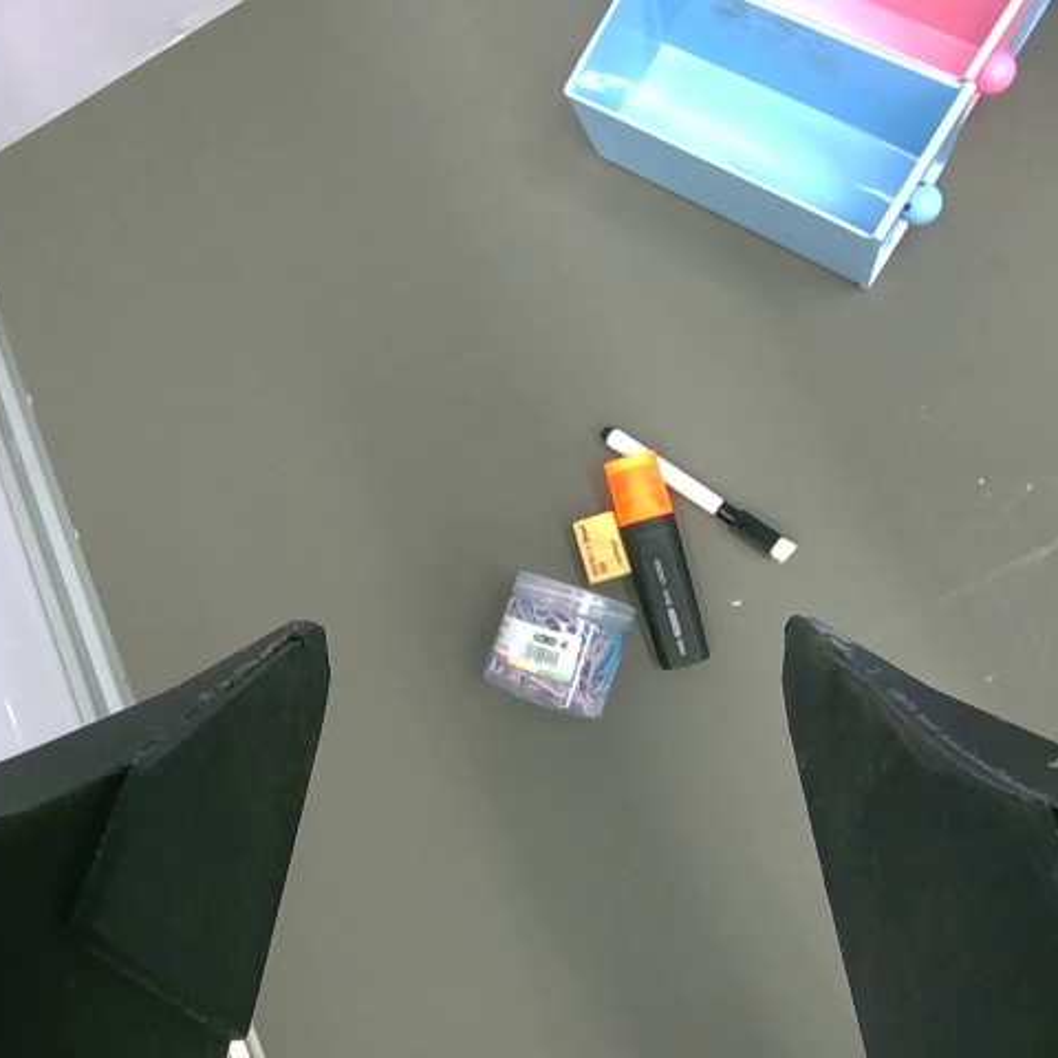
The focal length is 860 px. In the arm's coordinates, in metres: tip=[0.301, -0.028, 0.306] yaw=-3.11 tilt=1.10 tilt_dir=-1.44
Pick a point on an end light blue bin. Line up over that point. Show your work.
End light blue bin: pixel (801, 133)
Where the gripper would land: (674, 693)
Offset right in the image ≈ 0.077 m
Offset up in the image ≈ 0.285 m
Image right, in the arm's axes = (cos(yaw), sin(yaw)) = (cos(-3.11), sin(-3.11)) = (-1.000, -0.032)
Image up, in the arm's axes = (-sin(yaw), cos(yaw)) = (0.032, -1.000)
Move = offset right * image right + offset up * image up = 0.077 * (-1.000, -0.032) + 0.285 * (0.032, -1.000) = (-0.068, -0.287) m
New position = tip + move = (0.301, -0.028) + (-0.068, -0.287) = (0.233, -0.315) m
Length of the move = sqrt((-0.068)^2 + (-0.287)^2) = 0.295 m
Lined up before moving (within 0.02 m)? 0.295 >= 0.02, so no
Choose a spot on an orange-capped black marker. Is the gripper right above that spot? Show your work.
Orange-capped black marker: pixel (644, 505)
Where the gripper would land: (674, 693)
Offset right in the image ≈ -0.009 m
Offset up in the image ≈ 0.089 m
Image right, in the arm's axes = (cos(yaw), sin(yaw)) = (cos(-3.11), sin(-3.11)) = (-1.000, -0.032)
Image up, in the arm's axes = (-sin(yaw), cos(yaw)) = (0.032, -1.000)
Move = offset right * image right + offset up * image up = -0.009 * (-1.000, -0.032) + 0.089 * (0.032, -1.000) = (0.012, -0.089) m
New position = tip + move = (0.301, -0.028) + (0.012, -0.089) = (0.313, -0.117) m
Length of the move = sqrt(0.012^2 + (-0.089)^2) = 0.090 m
Lined up (within 0.02 m)? 0.090 >= 0.02, so no
